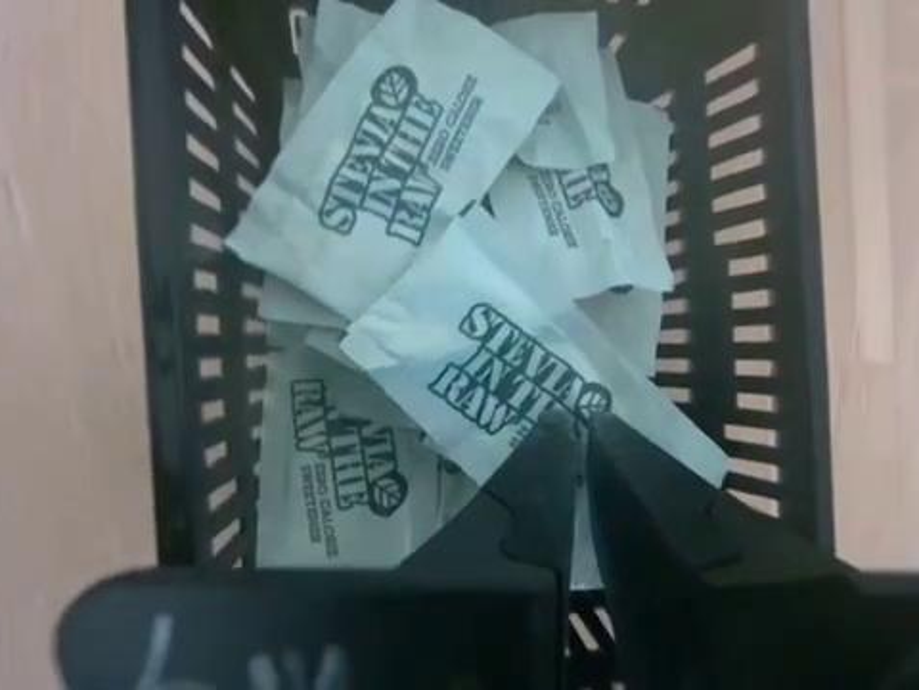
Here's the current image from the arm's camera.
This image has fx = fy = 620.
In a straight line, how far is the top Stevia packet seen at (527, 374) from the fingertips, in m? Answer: 0.015 m
